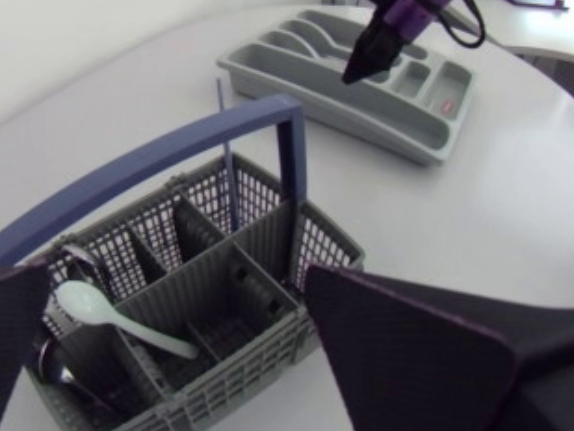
Question: Quick one: depth of the white spoon at (121, 318), in centimeters? Digits only.
Answer: 24.7

Question: So how far away from us is point (257, 77) in this picture, in centimeters? Digits only.
Answer: 57.0

Question: How far is point (350, 346) from me, looking through this camera, in centimeters? Digits only.
Answer: 9.1

Question: Give me the range from the camera to point (283, 407). (in centimeters) Digits only.
Answer: 32.4

Question: How far is point (257, 77) from the white spoon at (121, 318), in centimeters? Digits only.
Answer: 42.0

Question: whether point (353, 192) is farther from the viewer than point (195, 192)
Answer: yes

Question: how far is point (283, 407) from point (195, 192) in real life
(in centimeters) Digits only.
Answer: 19.7

